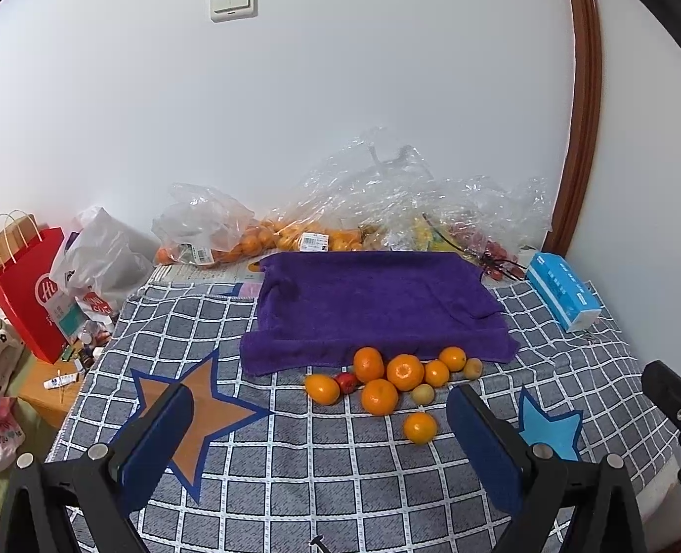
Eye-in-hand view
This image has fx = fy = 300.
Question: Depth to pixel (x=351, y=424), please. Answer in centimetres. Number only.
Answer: 30

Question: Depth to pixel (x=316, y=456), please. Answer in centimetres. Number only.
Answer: 26

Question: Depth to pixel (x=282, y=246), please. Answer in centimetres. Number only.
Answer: 58

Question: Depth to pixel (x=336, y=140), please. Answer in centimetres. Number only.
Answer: 55

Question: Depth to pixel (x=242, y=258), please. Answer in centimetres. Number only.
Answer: 56

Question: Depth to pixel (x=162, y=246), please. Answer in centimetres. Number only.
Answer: 52

